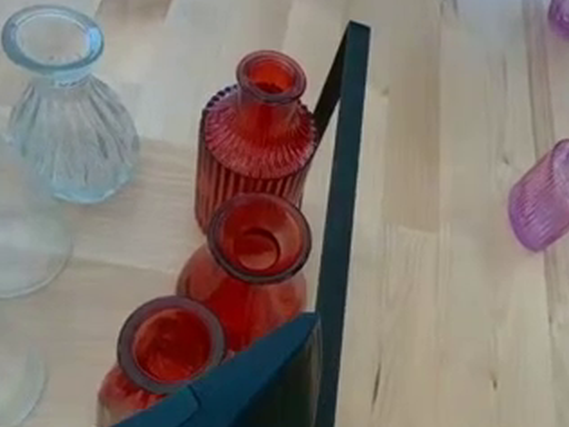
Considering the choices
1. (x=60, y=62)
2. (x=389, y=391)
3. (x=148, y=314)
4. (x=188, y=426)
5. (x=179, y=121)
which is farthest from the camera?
(x=179, y=121)

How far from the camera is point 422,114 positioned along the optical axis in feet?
1.62

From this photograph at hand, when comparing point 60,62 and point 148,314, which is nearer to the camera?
point 148,314

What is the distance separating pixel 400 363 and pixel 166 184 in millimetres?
190

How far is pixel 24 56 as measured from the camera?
0.26 meters

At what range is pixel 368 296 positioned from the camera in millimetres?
406

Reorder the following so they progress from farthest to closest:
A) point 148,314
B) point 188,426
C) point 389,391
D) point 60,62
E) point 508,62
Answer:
point 508,62 > point 389,391 > point 60,62 > point 148,314 > point 188,426

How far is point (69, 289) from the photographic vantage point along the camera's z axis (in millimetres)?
334

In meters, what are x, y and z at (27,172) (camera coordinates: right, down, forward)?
(-0.132, -0.021, 0.338)

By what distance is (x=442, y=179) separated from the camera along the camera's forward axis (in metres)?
0.47

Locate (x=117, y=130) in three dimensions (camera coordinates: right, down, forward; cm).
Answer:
(-8.5, -4.3, 32.8)

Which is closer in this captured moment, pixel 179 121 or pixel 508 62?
pixel 179 121

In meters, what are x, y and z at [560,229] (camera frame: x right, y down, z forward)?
(0.211, 0.012, 0.417)

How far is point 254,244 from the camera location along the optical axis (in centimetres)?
25.7

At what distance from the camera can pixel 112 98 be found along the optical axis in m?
0.32

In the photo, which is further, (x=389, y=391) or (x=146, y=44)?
(x=146, y=44)

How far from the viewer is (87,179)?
1.122ft

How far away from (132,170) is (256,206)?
0.14 metres

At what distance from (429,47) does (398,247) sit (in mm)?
214

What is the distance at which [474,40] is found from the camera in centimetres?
54.9

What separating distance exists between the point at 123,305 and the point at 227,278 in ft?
0.35

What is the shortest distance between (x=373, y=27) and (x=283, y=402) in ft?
1.62
